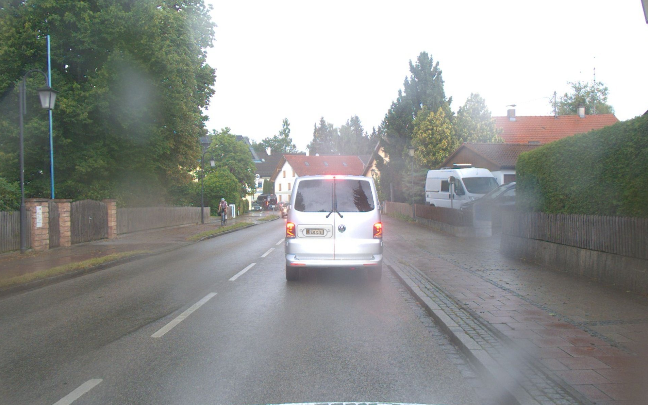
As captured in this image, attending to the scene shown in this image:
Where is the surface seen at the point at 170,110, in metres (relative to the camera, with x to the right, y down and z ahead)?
(-6.76, -3.88, 24.31)

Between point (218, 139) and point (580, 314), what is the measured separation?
54.4 metres

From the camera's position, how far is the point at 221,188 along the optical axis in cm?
5176

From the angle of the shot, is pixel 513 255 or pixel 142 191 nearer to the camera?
pixel 513 255

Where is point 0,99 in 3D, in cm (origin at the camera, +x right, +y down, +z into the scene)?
(-1198, -366, 2044)

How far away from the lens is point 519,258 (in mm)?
12787

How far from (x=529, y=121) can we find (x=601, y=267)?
1456 inches

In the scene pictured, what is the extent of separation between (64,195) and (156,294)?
13231 millimetres

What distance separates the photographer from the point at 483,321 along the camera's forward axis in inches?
255

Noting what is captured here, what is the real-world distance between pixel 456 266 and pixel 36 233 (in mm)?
11471

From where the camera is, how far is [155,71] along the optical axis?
2074 centimetres

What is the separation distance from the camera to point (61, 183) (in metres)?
20.6

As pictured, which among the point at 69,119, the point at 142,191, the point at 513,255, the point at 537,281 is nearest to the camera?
the point at 537,281

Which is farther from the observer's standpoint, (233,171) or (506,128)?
(233,171)

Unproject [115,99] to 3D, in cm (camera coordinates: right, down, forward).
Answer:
(-762, -359, 2013)

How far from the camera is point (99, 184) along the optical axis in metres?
21.1

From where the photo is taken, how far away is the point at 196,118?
2700cm

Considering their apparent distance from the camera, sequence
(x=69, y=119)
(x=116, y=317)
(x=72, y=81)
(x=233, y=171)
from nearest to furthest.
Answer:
(x=116, y=317)
(x=69, y=119)
(x=72, y=81)
(x=233, y=171)

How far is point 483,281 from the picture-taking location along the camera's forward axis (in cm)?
965

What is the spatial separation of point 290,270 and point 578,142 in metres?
5.82

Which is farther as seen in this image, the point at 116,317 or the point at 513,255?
the point at 513,255

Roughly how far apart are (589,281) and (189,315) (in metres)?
6.49

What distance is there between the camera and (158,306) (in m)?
8.03
